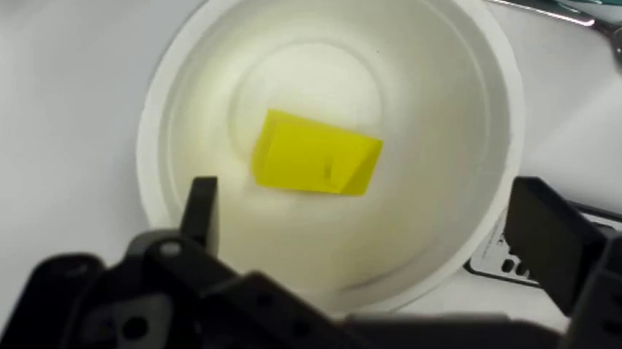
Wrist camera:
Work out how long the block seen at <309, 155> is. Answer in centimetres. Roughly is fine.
6 cm
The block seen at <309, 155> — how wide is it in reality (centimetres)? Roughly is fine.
3 cm
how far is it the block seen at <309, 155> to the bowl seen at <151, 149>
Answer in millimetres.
79 mm
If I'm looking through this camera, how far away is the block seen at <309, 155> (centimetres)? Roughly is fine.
26 cm
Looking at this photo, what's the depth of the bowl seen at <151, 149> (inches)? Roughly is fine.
9 in
